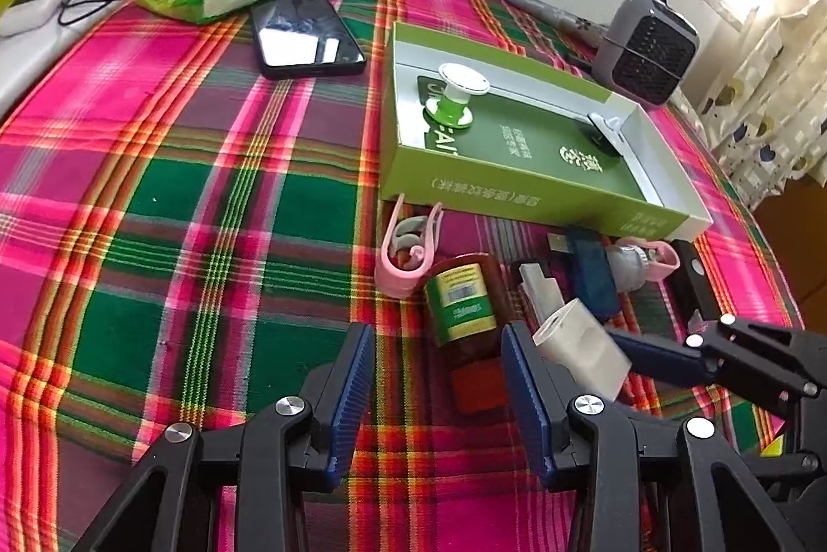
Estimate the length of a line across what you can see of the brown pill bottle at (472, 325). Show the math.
True size ≈ 5.7 cm
Endpoints: (455, 257), (494, 407)
Size in pixels = √((494 - 455)² + (407 - 257)²) = 155 px
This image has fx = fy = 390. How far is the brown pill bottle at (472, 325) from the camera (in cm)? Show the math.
Distance = focal length · true size / size in pixels = 390 · 5.7 / 155 = 14.3 cm
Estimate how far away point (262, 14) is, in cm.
25.2
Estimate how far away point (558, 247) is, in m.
0.195
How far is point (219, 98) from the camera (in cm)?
19.4
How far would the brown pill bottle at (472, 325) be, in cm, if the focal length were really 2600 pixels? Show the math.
Distance = focal length · true size / size in pixels = 2600 · 5.7 / 155 = 95.6 cm
